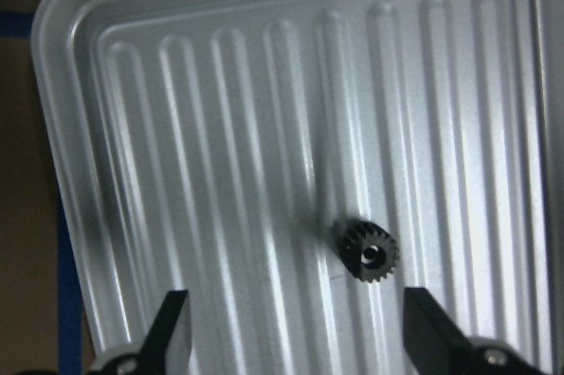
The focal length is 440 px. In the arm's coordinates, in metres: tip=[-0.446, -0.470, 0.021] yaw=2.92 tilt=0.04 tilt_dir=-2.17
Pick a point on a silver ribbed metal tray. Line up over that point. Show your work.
Silver ribbed metal tray: at (53, 44)
Spot straight below the gripper: (289, 280)
Offset right in the picture ~ -0.089 m
Offset up in the picture ~ 0.098 m
Picture right, in the arm's axes = (cos(yaw), sin(yaw)) = (cos(2.92), sin(2.92)) = (-0.976, 0.220)
Picture up, in the arm's axes = (-sin(yaw), cos(yaw)) = (-0.220, -0.976)
Move = offset right * picture right + offset up * picture up = -0.089 * (-0.976, 0.220) + 0.098 * (-0.220, -0.976) = (0.065, -0.115) m
Goal = tip + move = (-0.446, -0.470) + (0.065, -0.115) = (-0.381, -0.585) m
Length of the move = sqrt(0.065**2 + (-0.115)**2) = 0.132 m
Lined up before the move (within 0.02 m)? 0.132 >= 0.02, so no
